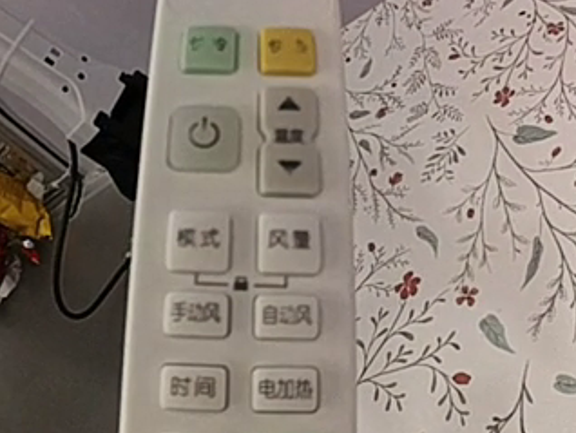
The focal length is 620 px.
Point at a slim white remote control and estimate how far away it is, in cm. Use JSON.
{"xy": [238, 408], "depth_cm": 8.5}
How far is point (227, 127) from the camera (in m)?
0.103
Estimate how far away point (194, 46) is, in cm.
10.8
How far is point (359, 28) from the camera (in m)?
0.630
